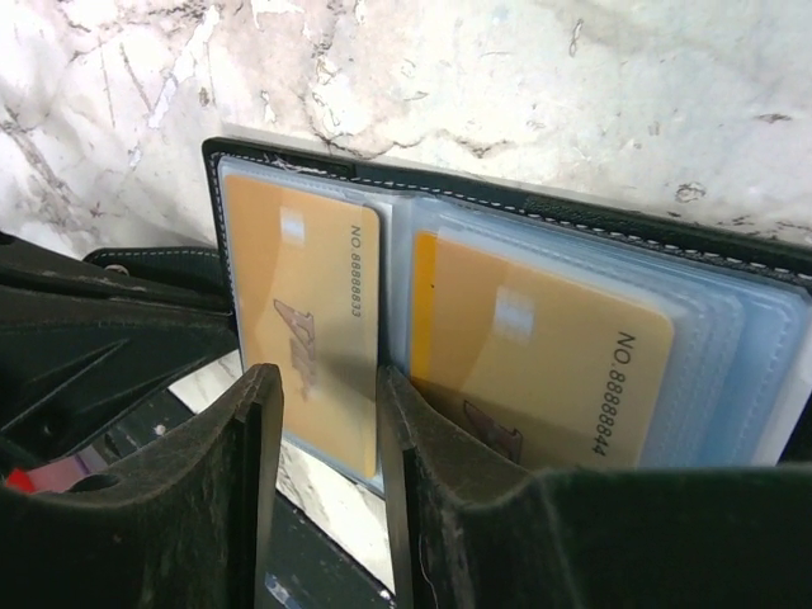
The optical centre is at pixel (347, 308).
Input: What would the camera-frame (x right, y down, z forward) coordinates of the gold credit card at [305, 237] be, in metres, if you shifted the origin to the gripper's fingertips?
Output: (-0.006, -0.037, -0.006)
